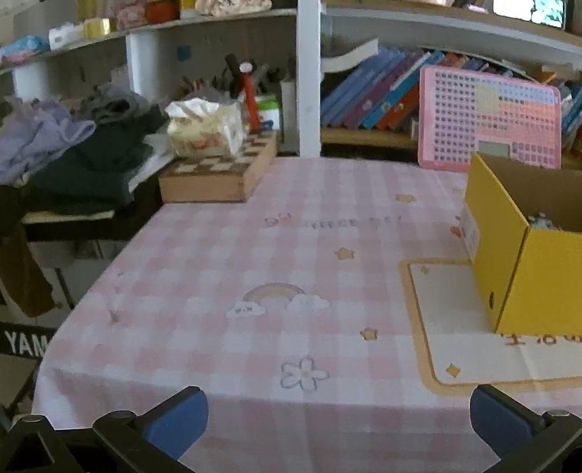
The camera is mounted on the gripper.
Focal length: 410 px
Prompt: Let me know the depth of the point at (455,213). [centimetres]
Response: The point at (455,213) sits about 57.7 centimetres away.

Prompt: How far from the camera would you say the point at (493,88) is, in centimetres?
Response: Roughly 71.8 centimetres.

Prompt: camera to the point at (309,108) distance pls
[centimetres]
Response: That's 76.9 centimetres.

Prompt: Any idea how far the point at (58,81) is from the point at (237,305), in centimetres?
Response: About 108.5 centimetres.

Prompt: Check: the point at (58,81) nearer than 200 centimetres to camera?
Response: Yep.

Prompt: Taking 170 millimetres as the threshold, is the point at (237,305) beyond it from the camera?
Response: Yep.

